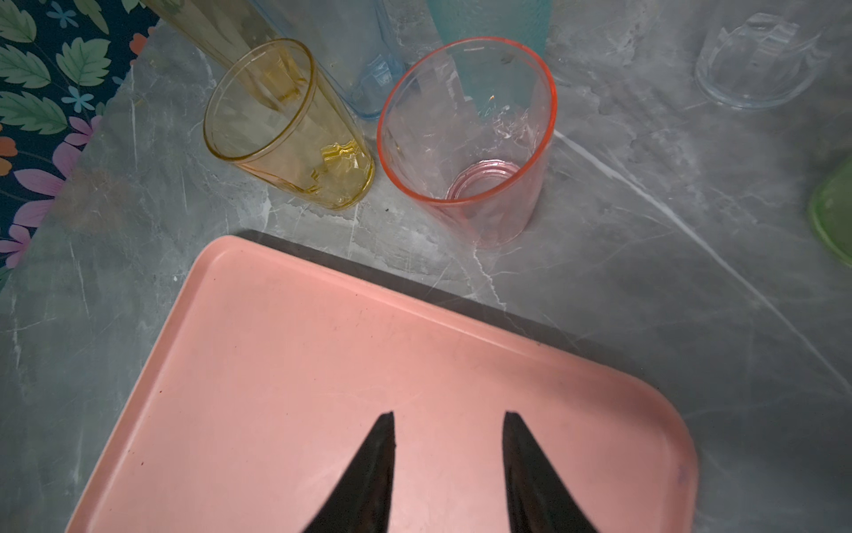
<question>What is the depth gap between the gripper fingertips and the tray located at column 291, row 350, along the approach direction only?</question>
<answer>The tray located at column 291, row 350 is 11.5 centimetres ahead.</answer>
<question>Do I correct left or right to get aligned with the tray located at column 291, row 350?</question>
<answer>I'm going with left.</answer>
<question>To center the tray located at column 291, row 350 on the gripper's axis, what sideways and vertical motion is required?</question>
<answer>Move the gripper 11.6 centimetres left and 7.7 centimetres down.</answer>
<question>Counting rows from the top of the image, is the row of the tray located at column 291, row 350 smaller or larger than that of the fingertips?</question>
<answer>The row number is smaller for the tray located at column 291, row 350.</answer>
